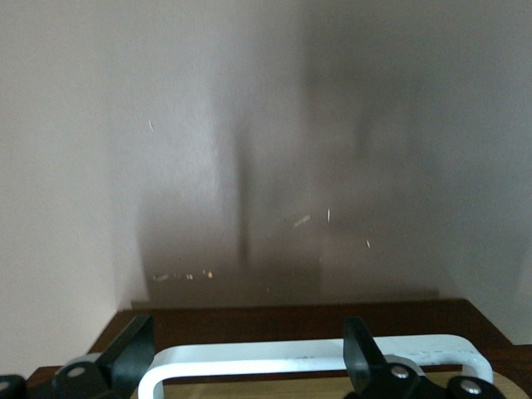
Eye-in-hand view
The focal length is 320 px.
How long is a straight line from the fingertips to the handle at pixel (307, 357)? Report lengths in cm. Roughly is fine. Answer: 3
